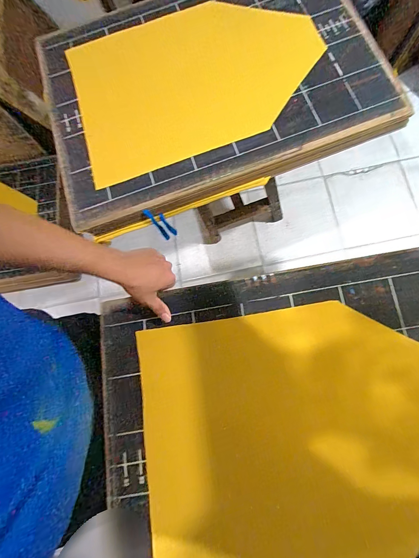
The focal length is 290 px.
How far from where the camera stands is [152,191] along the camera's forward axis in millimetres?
641

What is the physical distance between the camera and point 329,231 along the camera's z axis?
1319 millimetres

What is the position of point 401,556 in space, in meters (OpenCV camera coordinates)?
(0.316, 0.439, 0.474)

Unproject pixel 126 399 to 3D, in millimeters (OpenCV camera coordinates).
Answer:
(-147, 221, 615)

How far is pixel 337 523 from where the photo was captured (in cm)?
50.9

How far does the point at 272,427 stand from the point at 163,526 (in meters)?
0.249

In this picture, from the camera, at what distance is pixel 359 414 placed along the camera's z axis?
522 millimetres

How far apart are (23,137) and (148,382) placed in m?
1.367

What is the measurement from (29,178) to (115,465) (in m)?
1.382

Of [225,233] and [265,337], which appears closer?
[265,337]

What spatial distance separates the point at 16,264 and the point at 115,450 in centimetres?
37.9

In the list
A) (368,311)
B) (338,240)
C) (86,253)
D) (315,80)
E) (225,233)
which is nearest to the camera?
(86,253)

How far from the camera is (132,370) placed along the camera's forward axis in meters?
0.619

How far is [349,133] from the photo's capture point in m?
0.582

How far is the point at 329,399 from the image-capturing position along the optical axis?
1.779 ft

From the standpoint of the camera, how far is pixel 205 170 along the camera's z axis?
24.72 inches

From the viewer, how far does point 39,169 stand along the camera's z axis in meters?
1.478

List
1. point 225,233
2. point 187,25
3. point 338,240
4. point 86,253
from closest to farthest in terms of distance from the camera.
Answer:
point 86,253 → point 187,25 → point 338,240 → point 225,233

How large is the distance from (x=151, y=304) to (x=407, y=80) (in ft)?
6.443

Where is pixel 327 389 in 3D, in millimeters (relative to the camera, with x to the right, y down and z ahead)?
(231, 201, 544)

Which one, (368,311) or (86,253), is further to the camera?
(368,311)

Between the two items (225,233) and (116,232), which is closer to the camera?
(116,232)

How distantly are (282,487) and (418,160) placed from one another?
1.596 metres
